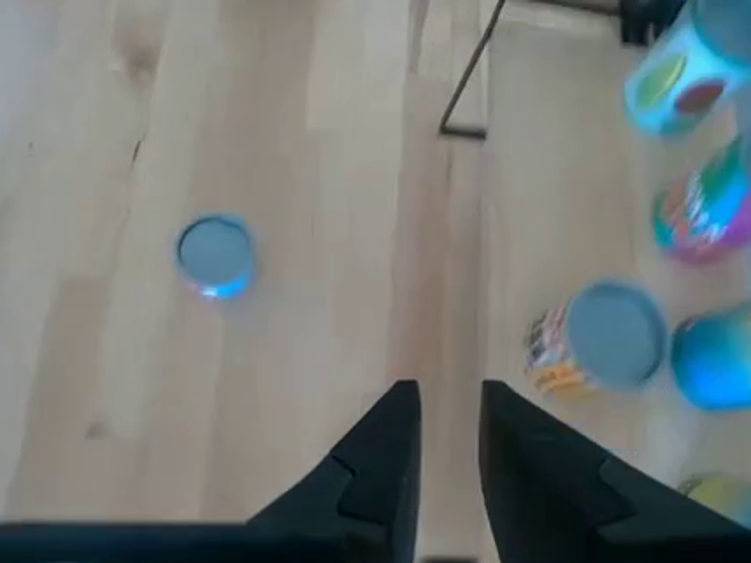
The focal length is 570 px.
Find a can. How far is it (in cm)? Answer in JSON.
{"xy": [715, 49], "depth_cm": 34.8}
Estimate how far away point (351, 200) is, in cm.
53.3
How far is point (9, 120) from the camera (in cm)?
49.9
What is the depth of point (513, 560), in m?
0.082
